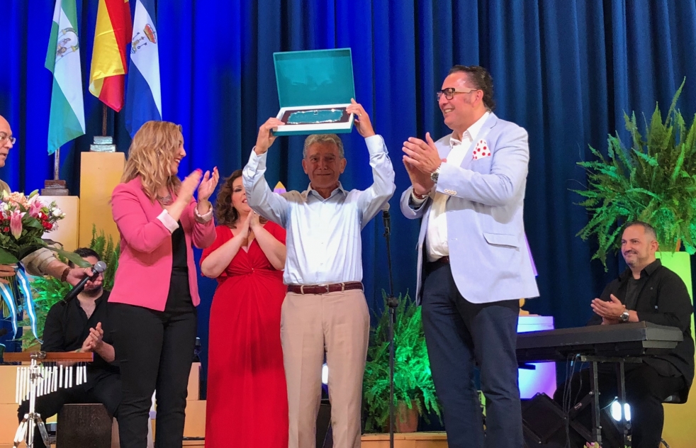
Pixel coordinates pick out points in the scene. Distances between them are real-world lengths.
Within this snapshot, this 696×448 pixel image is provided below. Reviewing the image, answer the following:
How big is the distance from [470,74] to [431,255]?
2.46 feet

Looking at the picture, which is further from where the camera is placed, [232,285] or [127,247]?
[232,285]

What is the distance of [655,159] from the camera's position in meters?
4.96

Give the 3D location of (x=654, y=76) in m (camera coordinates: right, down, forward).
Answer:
(2.49, -1.20, 5.94)

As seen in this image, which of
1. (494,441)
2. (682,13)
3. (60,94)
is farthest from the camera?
(682,13)

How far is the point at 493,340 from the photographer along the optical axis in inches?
99.8

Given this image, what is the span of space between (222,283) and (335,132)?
1.12 m

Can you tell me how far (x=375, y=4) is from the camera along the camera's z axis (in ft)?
18.4

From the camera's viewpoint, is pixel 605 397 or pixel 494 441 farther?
pixel 605 397

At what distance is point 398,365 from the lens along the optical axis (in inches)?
173

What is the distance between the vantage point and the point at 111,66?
517cm

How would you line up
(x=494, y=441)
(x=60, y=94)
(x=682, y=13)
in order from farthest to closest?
1. (x=682, y=13)
2. (x=60, y=94)
3. (x=494, y=441)

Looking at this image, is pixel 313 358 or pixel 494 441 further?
pixel 313 358

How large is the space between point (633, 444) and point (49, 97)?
4496 millimetres

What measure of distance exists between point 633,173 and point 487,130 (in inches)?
103

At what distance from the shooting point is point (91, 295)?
399 cm

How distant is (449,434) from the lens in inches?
103

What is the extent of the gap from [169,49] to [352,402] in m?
3.51

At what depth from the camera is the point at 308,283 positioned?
10.0 ft

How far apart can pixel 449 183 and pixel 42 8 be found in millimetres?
4114

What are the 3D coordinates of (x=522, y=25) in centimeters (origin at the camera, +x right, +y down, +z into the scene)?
(139, -158, 581)

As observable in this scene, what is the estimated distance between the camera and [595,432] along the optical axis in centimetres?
338

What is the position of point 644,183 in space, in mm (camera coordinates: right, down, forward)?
(2041, -280, 5027)
